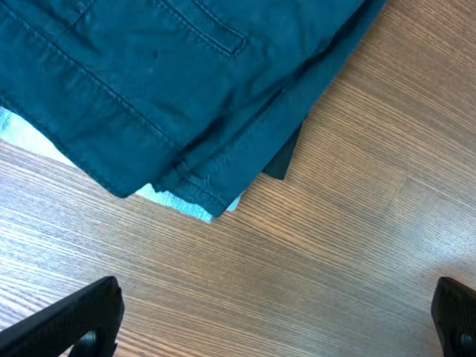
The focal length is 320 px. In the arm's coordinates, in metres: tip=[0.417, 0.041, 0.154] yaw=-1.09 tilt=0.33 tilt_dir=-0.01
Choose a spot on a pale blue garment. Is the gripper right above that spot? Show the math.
Pale blue garment: pixel (0, 122)
Where the gripper would land: (245, 188)
Gap right in the image ≈ -0.157 m
Gap up in the image ≈ 0.049 m
Image right, in the arm's axes = (cos(yaw), sin(yaw)) = (cos(-1.09), sin(-1.09)) = (0.462, -0.887)
Image up, in the arm's axes = (-sin(yaw), cos(yaw)) = (0.887, 0.462)
Move = gap right * image right + gap up * image up = -0.157 * (0.462, -0.887) + 0.049 * (0.887, 0.462) = (-0.029, 0.162) m
New position = tip + move = (0.417, 0.041) + (-0.029, 0.162) = (0.388, 0.203) m
Distance to move = sqrt((-0.029)^2 + 0.162^2) = 0.165 m
Lined up (within 0.02 m)? 0.165 >= 0.02, so no
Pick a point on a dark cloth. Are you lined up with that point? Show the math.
Dark cloth: pixel (168, 87)
Where the gripper would land: (245, 188)
Gap right in the image ≈ -0.043 m
Gap up in the image ≈ 0.066 m
Image right, in the arm's axes = (cos(yaw), sin(yaw)) = (cos(-1.09), sin(-1.09)) = (0.462, -0.887)
Image up, in the arm's axes = (-sin(yaw), cos(yaw)) = (0.887, 0.462)
Move = gap right * image right + gap up * image up = -0.043 * (0.462, -0.887) + 0.066 * (0.887, 0.462) = (0.039, 0.069) m
New position = tip + move = (0.417, 0.041) + (0.039, 0.069) = (0.456, 0.110) m
Distance to move = sqrt(0.039^2 + 0.069^2) = 0.079 m
Lined up (within 0.02 m)? 0.079 >= 0.02, so no
